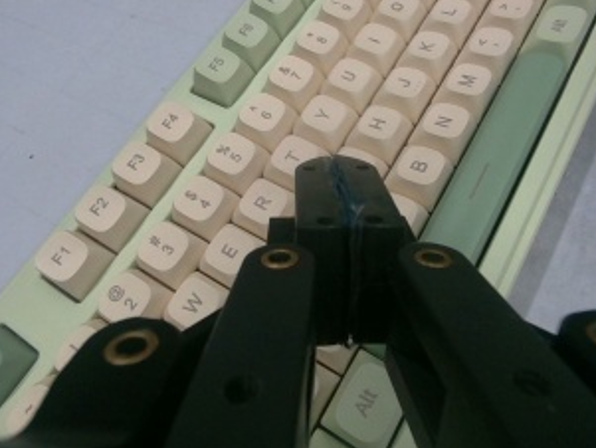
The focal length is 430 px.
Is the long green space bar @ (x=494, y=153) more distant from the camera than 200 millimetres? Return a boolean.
False
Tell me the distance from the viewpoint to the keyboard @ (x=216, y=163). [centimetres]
14.3 centimetres.
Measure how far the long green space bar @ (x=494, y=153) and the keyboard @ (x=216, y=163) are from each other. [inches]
3.5 inches.
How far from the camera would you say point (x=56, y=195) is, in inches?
7.9 inches.
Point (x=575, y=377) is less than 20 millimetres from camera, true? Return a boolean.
False
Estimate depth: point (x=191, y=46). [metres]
0.227 metres.
